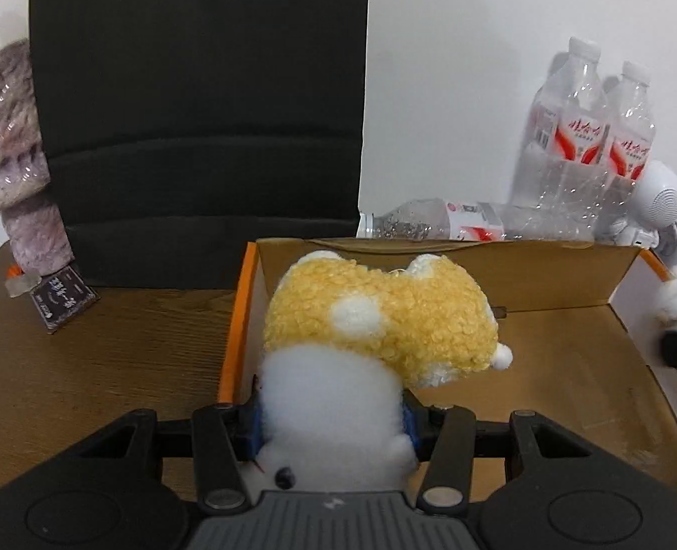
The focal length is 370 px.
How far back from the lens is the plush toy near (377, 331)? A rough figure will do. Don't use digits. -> One hundred twenty-seven millimetres
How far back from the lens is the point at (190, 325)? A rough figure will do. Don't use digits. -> Two hundred sixty-five millimetres
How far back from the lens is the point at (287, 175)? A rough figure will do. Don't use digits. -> Two hundred forty-five millimetres
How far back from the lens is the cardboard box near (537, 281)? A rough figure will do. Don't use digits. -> Two hundred sixty-one millimetres
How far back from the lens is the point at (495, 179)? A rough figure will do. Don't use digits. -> Three hundred sixty-five millimetres
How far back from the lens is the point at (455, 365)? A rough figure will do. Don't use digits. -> One hundred thirty-six millimetres
